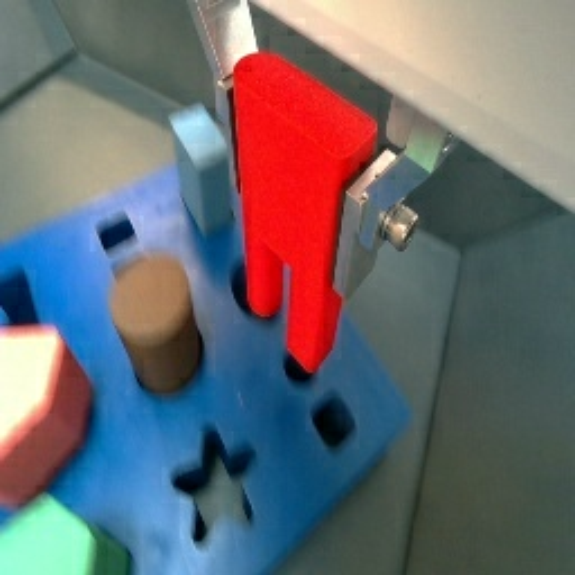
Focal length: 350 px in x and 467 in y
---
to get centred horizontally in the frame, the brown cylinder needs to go right.
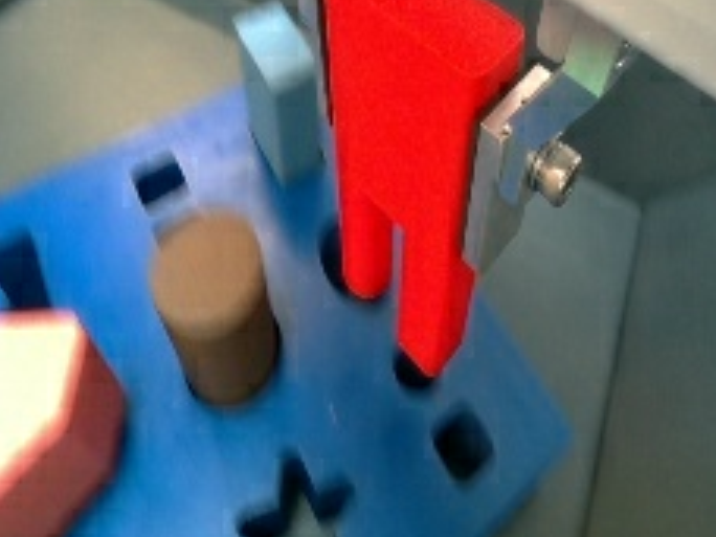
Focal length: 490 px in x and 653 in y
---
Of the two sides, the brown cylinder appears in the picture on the left.
